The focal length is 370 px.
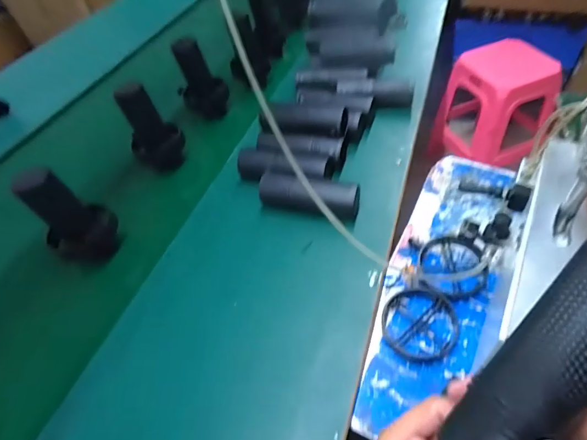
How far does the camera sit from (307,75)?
85.2 cm

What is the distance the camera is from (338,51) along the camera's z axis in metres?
0.836

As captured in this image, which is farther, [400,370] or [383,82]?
[383,82]

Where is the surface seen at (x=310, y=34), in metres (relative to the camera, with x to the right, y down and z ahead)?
(0.043, -0.429, 0.853)

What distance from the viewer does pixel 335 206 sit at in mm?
584

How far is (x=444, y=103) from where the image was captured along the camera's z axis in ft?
5.079

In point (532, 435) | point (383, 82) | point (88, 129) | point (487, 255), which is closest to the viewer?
point (532, 435)

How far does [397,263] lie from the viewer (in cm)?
56.8

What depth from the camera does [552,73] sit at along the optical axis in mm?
1242

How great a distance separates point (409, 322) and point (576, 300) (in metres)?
0.314

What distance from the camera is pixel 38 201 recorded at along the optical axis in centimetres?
54.0

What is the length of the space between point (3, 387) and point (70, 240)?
505mm

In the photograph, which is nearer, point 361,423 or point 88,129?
point 361,423

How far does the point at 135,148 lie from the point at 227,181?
19.4cm

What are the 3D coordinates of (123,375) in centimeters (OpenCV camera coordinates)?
(-22.2, 20.7, 51.6)

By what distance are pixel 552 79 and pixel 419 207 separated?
1.048 metres

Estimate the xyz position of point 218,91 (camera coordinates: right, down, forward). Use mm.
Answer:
(-162, -285, 838)

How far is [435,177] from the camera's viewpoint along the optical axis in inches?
26.48

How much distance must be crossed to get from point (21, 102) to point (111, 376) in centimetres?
84.6

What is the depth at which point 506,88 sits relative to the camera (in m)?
1.260

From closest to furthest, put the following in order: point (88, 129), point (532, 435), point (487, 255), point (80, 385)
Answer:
1. point (532, 435)
2. point (487, 255)
3. point (80, 385)
4. point (88, 129)

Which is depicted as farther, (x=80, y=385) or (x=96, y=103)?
(x=96, y=103)

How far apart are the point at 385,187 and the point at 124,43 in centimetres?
112.6
